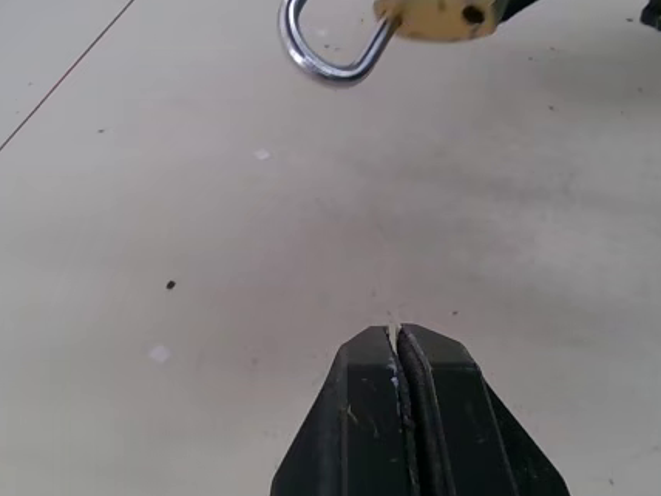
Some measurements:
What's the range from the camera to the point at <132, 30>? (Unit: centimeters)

About 29.7cm

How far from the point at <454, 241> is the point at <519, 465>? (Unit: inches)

About 6.0in

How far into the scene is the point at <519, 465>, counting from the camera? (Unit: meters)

About 0.063m

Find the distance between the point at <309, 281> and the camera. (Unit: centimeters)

About 20.0cm

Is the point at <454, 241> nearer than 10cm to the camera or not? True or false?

False

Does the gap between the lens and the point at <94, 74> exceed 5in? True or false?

True

